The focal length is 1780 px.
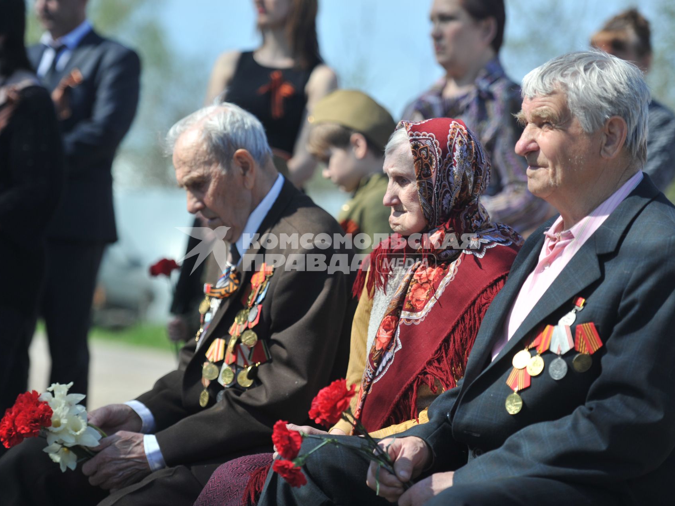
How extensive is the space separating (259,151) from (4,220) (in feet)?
6.28

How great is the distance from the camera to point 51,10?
10.6 m

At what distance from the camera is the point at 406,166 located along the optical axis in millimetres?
5853

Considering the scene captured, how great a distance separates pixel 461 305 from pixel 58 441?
1491 mm

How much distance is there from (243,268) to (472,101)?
240 centimetres

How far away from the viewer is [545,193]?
4.91 metres

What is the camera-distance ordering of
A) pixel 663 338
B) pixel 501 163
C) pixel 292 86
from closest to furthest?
1. pixel 663 338
2. pixel 501 163
3. pixel 292 86

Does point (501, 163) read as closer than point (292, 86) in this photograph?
Yes

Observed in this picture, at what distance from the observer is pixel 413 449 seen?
4873 millimetres

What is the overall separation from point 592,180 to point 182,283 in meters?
4.68

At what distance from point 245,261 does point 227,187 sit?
325 mm

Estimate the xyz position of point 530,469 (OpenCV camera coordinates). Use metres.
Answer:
(0.47, 0.53, 4.34)

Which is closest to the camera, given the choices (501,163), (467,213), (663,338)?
(663,338)

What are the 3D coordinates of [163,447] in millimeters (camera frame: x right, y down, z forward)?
(-612, 684, 6230)

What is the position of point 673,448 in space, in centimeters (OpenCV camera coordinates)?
(83, 48, 439)

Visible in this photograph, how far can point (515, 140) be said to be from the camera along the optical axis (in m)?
8.40

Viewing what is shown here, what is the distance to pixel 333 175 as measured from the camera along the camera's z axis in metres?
8.95

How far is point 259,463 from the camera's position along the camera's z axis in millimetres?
5643

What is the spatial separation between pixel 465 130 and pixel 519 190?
2390 millimetres

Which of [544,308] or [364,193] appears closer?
[544,308]

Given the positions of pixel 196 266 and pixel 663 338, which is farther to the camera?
pixel 196 266

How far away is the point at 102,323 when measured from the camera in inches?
1038

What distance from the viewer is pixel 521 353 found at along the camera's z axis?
4.68 m
